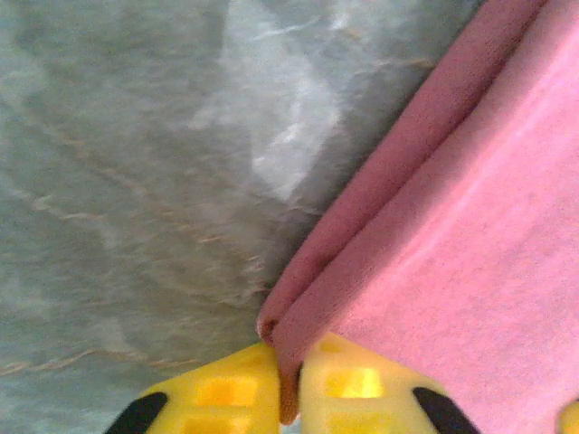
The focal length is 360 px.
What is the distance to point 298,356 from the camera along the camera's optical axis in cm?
6.8

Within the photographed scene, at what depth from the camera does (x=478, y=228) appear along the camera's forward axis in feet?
0.277

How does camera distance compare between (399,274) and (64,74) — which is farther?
(399,274)

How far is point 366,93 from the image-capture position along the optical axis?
0.236 ft

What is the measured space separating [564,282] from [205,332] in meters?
0.110

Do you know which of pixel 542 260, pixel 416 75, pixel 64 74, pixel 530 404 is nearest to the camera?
pixel 64 74

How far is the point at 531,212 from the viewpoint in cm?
8.9

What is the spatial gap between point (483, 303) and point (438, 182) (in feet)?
0.183

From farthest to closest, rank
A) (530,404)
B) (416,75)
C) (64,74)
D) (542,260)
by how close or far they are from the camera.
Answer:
(530,404) → (542,260) → (416,75) → (64,74)

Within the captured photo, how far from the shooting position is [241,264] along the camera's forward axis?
79mm

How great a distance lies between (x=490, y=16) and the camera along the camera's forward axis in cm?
7.0

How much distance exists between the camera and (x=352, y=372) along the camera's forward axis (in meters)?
0.065

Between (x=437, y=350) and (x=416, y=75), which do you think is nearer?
(x=416, y=75)

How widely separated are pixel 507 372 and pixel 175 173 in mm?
130

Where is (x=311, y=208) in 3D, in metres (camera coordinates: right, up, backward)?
(0.006, 0.002, -0.080)

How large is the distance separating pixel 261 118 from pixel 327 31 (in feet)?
0.064

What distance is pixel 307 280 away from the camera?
75 millimetres

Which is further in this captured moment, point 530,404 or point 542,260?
point 530,404

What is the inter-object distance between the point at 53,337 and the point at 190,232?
35 millimetres

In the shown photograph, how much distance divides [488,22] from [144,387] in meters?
0.109

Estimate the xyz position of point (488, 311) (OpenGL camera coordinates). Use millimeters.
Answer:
(60, -27, -103)

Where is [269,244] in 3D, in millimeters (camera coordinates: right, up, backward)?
(-4, -6, -80)

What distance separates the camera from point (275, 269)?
8.3 centimetres
